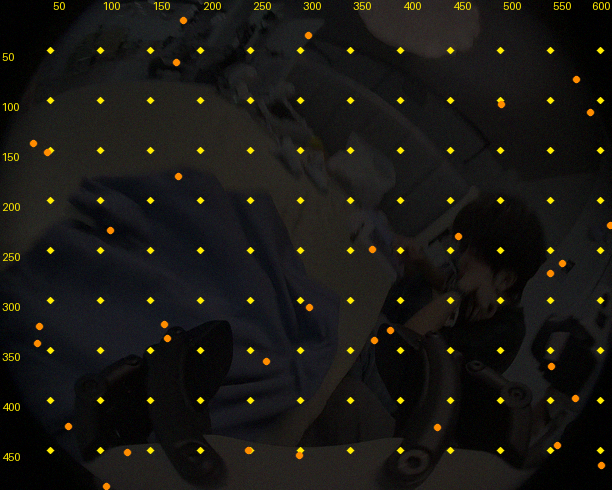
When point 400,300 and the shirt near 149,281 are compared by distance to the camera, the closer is the shirt near 149,281.
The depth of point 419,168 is 566mm.
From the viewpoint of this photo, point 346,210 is 506mm away.
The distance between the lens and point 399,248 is 516mm.
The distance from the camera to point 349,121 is 658mm.
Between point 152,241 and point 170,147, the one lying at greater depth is point 170,147.
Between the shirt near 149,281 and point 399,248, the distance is 588mm.
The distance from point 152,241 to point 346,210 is 465mm.
